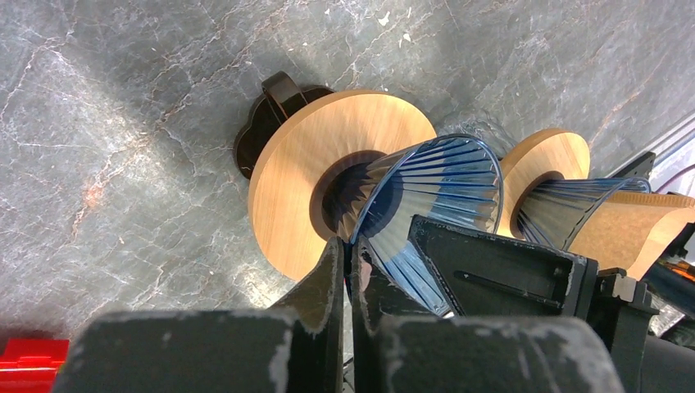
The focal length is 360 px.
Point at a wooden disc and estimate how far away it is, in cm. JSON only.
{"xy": [358, 120], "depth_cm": 17.7}
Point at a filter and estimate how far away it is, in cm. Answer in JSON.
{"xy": [560, 204], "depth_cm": 23.4}
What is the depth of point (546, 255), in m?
0.16
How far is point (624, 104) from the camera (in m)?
0.48
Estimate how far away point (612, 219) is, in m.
0.21
